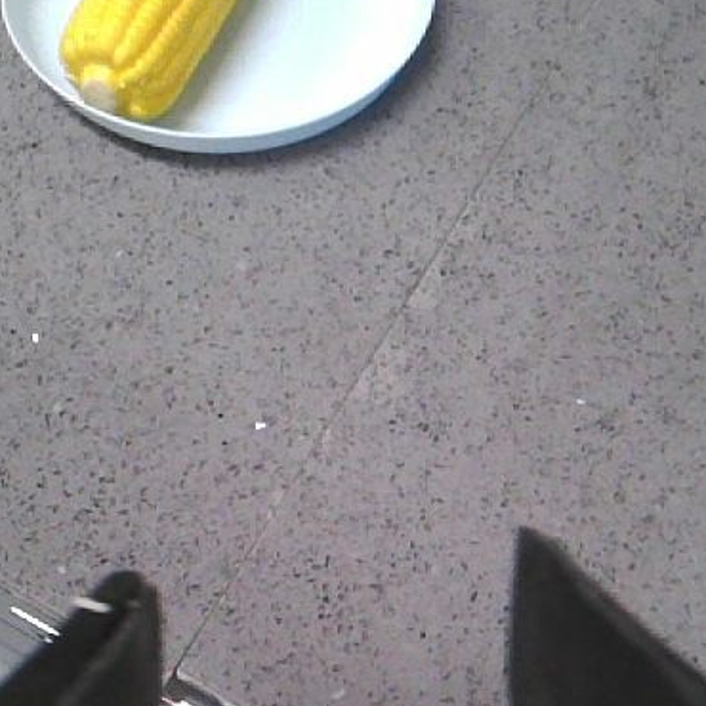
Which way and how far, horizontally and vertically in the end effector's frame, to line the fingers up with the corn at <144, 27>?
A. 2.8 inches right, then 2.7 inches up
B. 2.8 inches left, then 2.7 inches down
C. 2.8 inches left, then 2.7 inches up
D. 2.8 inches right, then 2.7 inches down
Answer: C
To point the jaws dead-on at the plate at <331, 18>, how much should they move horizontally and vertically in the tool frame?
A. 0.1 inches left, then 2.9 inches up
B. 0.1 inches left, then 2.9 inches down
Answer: A
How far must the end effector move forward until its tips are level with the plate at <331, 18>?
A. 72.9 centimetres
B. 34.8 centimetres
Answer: B
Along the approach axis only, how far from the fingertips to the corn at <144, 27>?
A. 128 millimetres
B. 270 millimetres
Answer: B
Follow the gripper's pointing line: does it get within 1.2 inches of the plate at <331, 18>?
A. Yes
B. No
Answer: B
